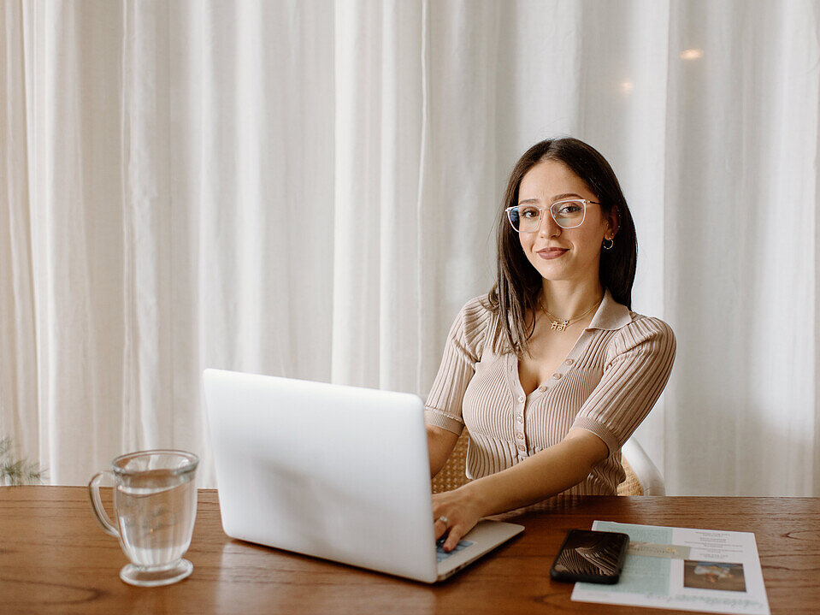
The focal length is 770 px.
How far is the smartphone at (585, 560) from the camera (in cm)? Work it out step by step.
Opposite edges: (552, 563), (624, 562)
True size across the line of sight ~ 9.0 cm
Apparent size = sqrt((624 - 552)**2 + (563 - 562)**2) = 72 px
Depth = focal length * true size / apparent size = 770 * 9.0 / 72 = 96.2 cm
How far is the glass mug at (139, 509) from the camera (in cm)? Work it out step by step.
Opposite edges: (144, 450), (144, 586)
True size across the line of sight ~ 16.2 cm
Apparent size = 586 - 450 = 136 px
Depth = focal length * true size / apparent size = 770 * 16.2 / 136 = 91.7 cm
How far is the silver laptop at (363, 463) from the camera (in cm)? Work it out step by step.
Opposite edges: (217, 487), (522, 527)
True size across the line of sight ~ 38.1 cm
Apparent size = sqrt((522 - 217)**2 + (527 - 487)**2) = 308 px
Depth = focal length * true size / apparent size = 770 * 38.1 / 308 = 95.2 cm
